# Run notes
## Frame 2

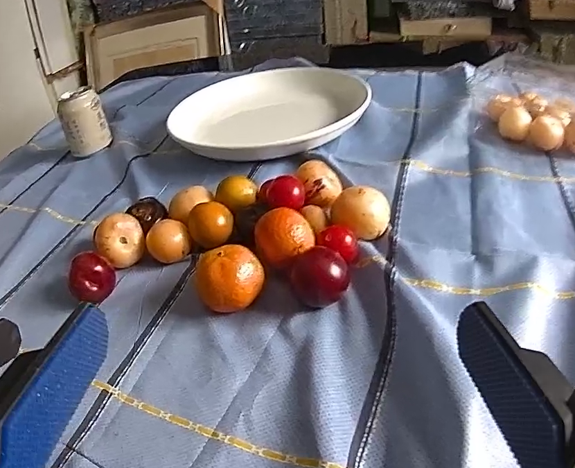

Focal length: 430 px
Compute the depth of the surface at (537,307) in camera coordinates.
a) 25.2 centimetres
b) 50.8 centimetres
a)
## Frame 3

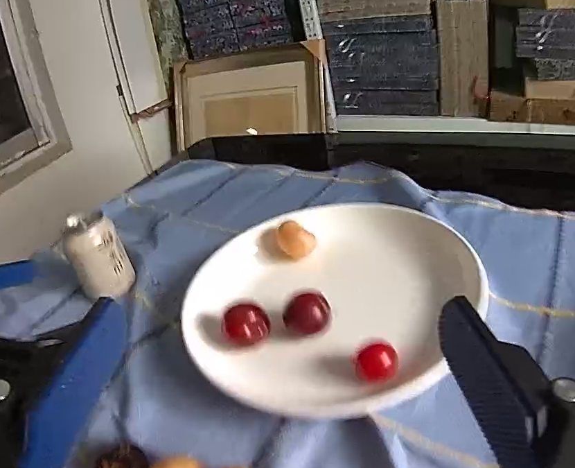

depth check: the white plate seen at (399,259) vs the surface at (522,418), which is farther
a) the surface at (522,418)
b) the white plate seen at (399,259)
b)
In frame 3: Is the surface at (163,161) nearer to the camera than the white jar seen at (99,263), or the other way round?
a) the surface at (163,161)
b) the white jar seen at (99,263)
b)
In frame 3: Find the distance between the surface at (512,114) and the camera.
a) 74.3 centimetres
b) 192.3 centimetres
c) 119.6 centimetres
c)
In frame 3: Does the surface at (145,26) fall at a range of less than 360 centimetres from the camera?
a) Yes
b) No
a)
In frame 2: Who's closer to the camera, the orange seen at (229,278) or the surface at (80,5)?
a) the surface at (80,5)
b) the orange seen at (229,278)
b)
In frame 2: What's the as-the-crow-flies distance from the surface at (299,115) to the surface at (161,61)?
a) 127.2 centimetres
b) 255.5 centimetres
a)
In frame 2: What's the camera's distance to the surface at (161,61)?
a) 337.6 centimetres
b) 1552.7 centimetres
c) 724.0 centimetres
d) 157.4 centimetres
d)
